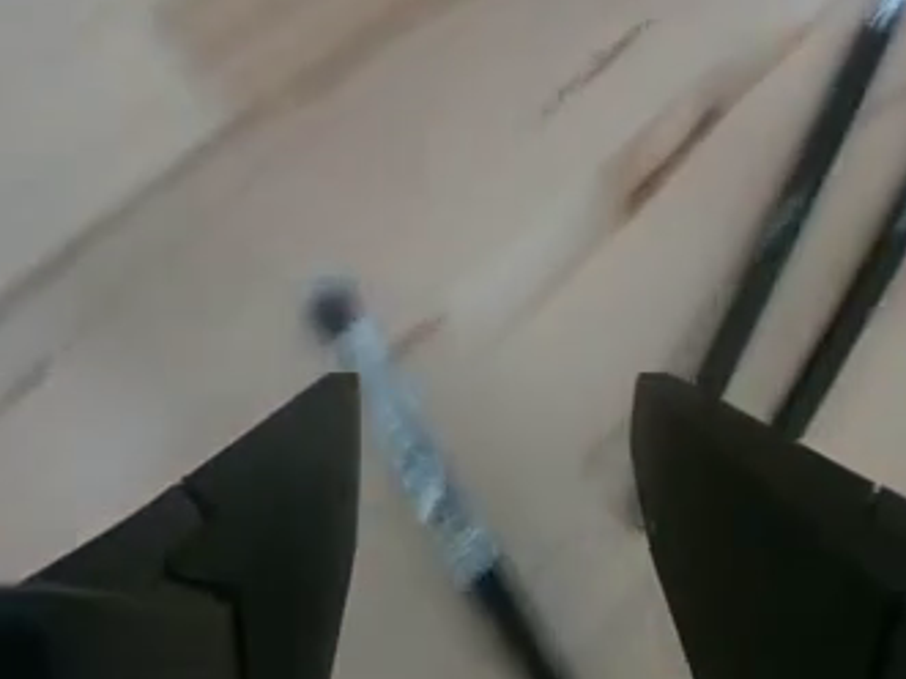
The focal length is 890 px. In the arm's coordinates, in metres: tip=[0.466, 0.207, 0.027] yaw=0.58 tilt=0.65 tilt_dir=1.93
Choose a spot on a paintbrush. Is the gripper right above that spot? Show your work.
Paintbrush: pixel (425, 477)
Going straight down, the gripper lands at: (467, 437)
Offset right in the picture: about -0.007 m
Offset up in the picture: about -0.006 m
Picture right, in the arm's axes = (cos(yaw), sin(yaw)) = (cos(0.58), sin(0.58)) = (0.836, 0.548)
Picture up, in the arm's axes = (-sin(yaw), cos(yaw)) = (-0.548, 0.836)
Move = offset right * picture right + offset up * picture up = -0.007 * (0.836, 0.548) + (-0.006) * (-0.548, 0.836) = (-0.003, -0.009) m
Target = tip + move = (0.466, 0.207) + (-0.003, -0.009) = (0.463, 0.198) m
Length of the move = sqrt((-0.003)^2 + (-0.009)^2) = 0.009 m
Lined up (within 0.02 m)? 0.009 < 0.02, so yes
